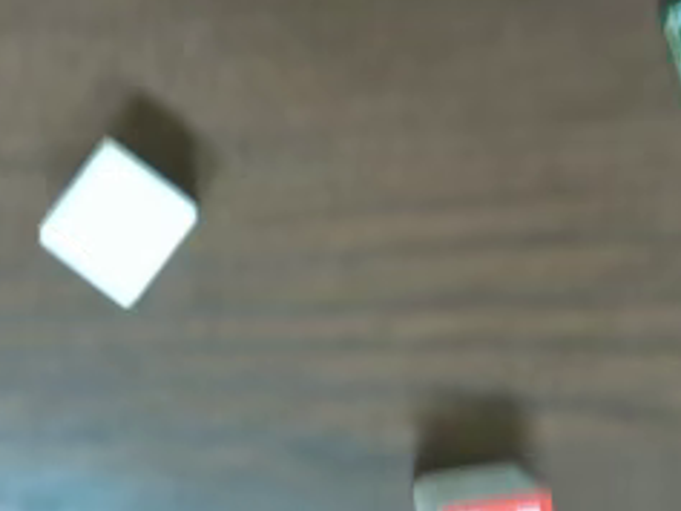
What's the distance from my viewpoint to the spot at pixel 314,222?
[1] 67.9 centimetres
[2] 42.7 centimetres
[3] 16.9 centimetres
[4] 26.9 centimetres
[4]

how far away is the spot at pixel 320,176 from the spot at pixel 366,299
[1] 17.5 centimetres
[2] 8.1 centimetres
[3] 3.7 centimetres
[3]

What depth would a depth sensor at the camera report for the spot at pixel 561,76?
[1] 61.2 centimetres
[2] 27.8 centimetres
[2]

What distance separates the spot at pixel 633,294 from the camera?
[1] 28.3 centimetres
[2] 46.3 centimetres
[1]

